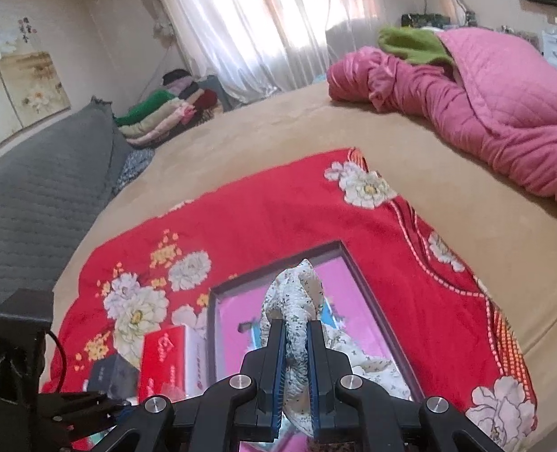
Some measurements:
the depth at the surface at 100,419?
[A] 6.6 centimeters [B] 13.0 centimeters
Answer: [B] 13.0 centimeters
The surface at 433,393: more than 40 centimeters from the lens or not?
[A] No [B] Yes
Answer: [A] No
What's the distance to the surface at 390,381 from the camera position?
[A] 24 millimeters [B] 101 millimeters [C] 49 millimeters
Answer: [B] 101 millimeters
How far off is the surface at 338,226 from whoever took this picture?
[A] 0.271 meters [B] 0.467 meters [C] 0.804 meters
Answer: [B] 0.467 meters
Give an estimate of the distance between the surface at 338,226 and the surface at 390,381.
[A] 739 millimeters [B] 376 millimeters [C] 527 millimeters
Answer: [B] 376 millimeters
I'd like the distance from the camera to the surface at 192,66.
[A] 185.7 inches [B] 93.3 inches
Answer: [B] 93.3 inches
